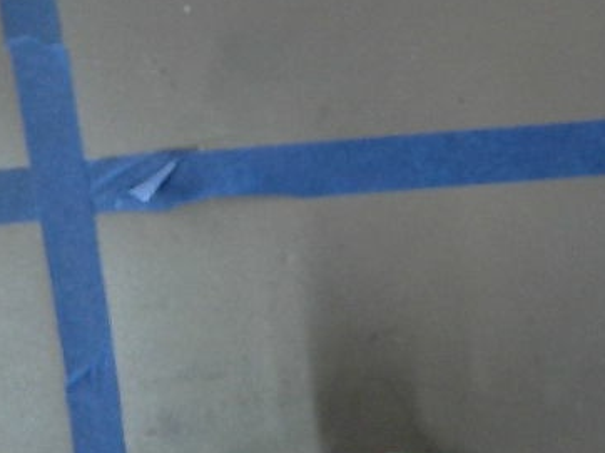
distance from camera to the surface at <438, 258> - 14.3 cm
sensor-to-surface at <306, 112> distance - 14.0 cm
the surface at <278, 146> depth (from camera) - 14.2 cm
the surface at <413, 127> depth from viewpoint - 14.0 cm
the surface at <447, 224> z distance from camera - 14.2 cm
the surface at <482, 248> camera range - 14.3 cm
